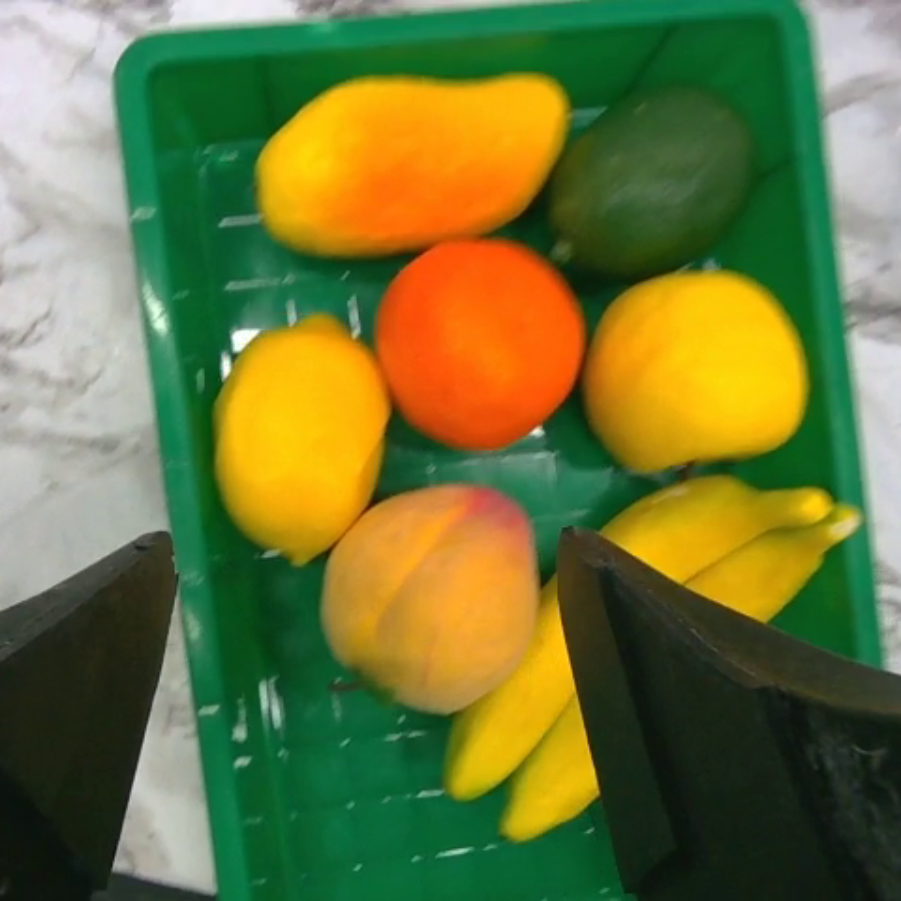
[request] An arm moving in from the image's right side grabs the first object it reaches horizontally. Which is it, the lemon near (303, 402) or the dark green fruit near (652, 183)?
[reply] the dark green fruit
[request] Scanning this image left to right, as in English, would you reach the lemon before or after the centre?
[reply] before
[request] Tearing strips off a print of this image starting at its bottom, which of the dark green fruit near (652, 183) or the lemon is torn away first?
[reply] the lemon
